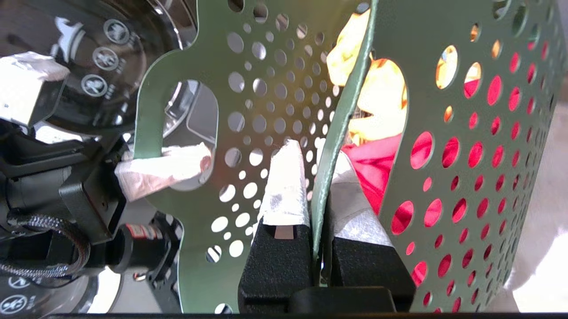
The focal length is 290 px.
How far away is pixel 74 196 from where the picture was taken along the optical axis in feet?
0.674

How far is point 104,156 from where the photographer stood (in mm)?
235

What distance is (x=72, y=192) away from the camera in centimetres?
20.4
